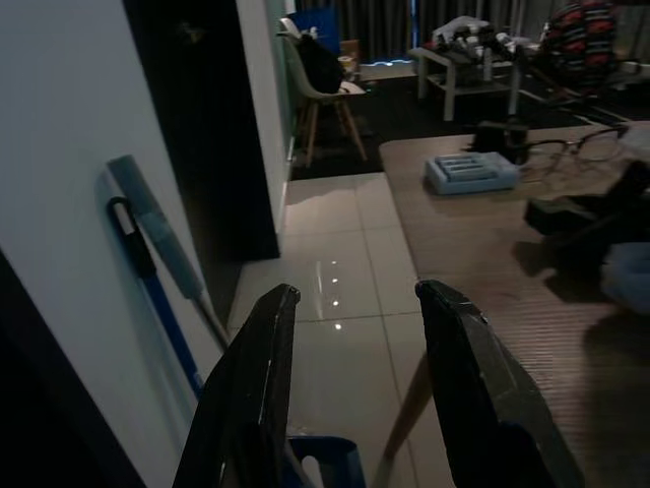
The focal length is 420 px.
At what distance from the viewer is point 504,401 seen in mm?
67

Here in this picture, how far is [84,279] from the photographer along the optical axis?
1.324 feet

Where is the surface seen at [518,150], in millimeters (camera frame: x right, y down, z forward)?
(224, -106, 489)

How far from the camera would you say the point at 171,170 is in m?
0.660

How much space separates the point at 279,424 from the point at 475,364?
0.123ft

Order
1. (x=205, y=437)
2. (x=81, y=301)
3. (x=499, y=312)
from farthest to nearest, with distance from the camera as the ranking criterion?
(x=81, y=301) > (x=499, y=312) > (x=205, y=437)

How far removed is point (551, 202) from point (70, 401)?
17.89 inches

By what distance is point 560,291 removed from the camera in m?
0.293

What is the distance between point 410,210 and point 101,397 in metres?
0.366

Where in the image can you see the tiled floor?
(345,255)

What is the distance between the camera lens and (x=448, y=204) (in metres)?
0.433

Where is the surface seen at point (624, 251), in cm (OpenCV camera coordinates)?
(19.8, 0.7, 27.8)

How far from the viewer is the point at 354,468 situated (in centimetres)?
89.7

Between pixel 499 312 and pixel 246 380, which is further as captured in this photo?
pixel 499 312

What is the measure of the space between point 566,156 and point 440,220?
0.232 metres

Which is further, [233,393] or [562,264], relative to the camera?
[562,264]

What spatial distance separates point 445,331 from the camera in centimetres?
9.0

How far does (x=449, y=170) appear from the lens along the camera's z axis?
46.6 centimetres
